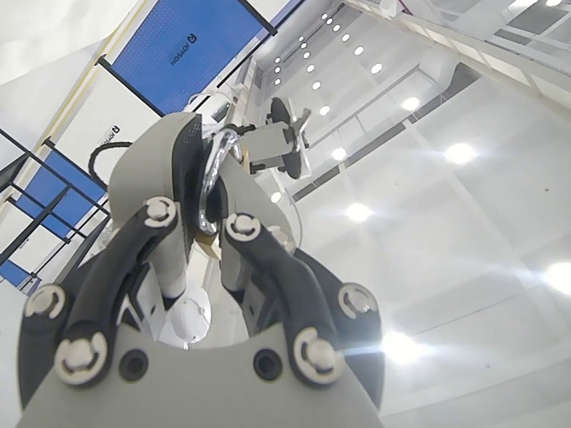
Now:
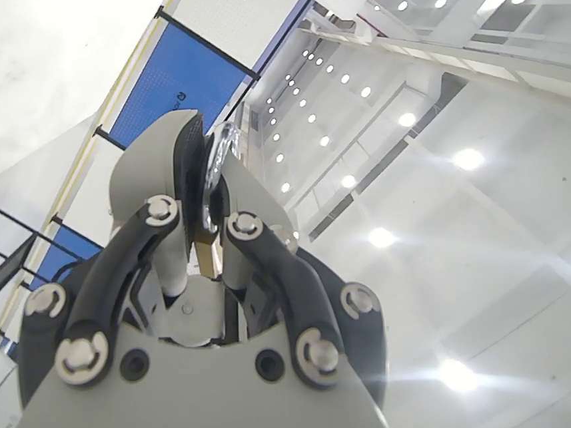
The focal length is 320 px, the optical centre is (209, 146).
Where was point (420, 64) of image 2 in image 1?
[437, 49]
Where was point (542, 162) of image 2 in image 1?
[531, 169]
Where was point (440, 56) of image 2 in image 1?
[460, 45]
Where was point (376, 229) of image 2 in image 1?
[355, 203]
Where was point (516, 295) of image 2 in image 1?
[471, 286]
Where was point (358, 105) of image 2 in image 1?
[365, 80]
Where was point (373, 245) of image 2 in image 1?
[349, 218]
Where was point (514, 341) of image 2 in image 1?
[459, 327]
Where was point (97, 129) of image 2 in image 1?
[100, 58]
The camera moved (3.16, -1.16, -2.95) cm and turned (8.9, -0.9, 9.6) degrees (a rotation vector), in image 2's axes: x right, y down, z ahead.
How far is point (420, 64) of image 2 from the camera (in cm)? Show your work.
Match in image 1: (437, 49)
Lens distortion: too large to triangulate
Estimated depth: about 964.2 cm
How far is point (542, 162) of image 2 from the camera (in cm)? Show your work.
Match in image 1: (531, 169)
Lens distortion: too large to triangulate
Estimated depth: about 615.0 cm
